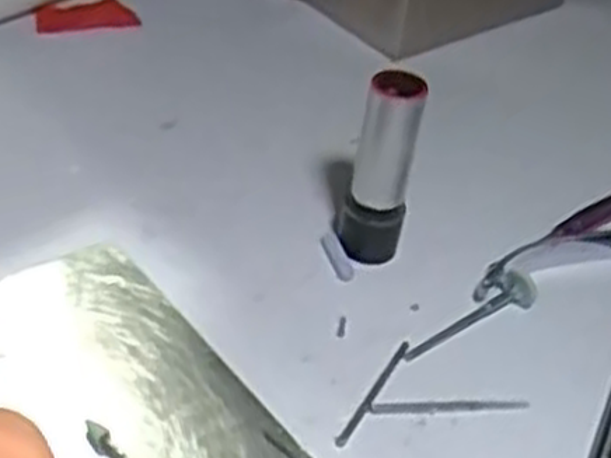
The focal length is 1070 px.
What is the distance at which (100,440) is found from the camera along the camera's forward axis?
26.5 cm

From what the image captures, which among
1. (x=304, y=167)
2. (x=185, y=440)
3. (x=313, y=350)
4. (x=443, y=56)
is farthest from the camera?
(x=443, y=56)

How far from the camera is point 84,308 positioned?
11.97 inches

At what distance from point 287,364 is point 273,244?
51 mm

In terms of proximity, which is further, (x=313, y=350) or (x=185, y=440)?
(x=313, y=350)

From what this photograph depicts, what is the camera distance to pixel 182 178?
14.10 inches

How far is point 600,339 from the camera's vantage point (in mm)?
317

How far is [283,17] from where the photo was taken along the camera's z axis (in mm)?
450

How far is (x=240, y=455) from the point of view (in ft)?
0.88

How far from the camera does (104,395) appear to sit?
27.7 cm

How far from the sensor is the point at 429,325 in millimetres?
314

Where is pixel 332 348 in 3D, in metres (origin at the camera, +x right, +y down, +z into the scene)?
(0.008, 0.034, 0.302)

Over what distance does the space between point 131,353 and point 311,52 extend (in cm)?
17.8

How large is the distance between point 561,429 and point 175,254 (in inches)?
4.92

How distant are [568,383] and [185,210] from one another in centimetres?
12.9

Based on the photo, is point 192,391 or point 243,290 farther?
point 243,290

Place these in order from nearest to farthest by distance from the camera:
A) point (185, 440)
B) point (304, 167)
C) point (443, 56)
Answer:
point (185, 440)
point (304, 167)
point (443, 56)

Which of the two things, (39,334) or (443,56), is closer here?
(39,334)

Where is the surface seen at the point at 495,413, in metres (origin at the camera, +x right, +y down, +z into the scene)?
(0.051, 0.050, 0.292)

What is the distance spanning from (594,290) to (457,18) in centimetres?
14.9

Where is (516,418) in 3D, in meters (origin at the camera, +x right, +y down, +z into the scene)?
(0.057, 0.051, 0.291)

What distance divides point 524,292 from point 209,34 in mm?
176

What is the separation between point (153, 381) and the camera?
285mm
